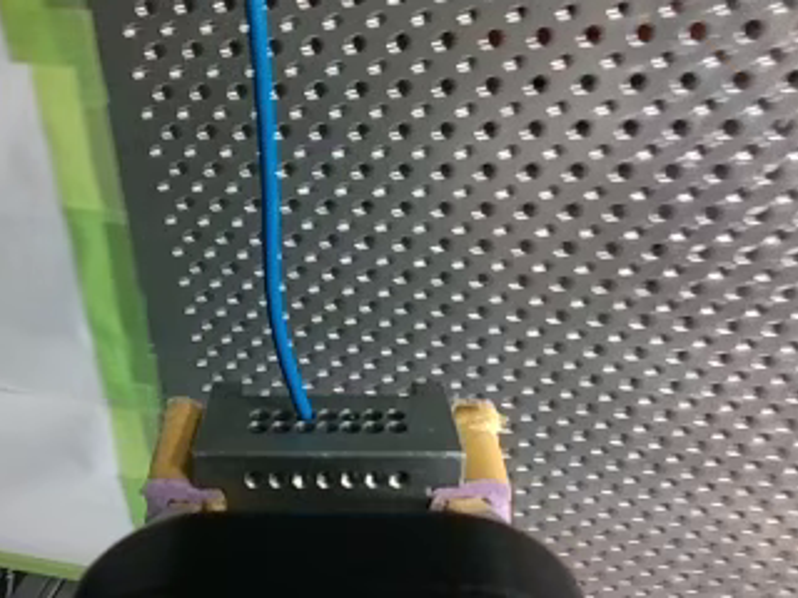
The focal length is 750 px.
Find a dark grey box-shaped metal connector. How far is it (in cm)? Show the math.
Position in the image: (362, 459)
Edges: (193, 447), (460, 447)
Apparent size = 460 - 193 = 267 px
True size: about 4.1 cm
Depth = focal length * true size / apparent size = 750 * 4.1 / 267 = 11.5 cm
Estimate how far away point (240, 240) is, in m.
0.418
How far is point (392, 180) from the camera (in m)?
0.375
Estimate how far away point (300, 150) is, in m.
0.382
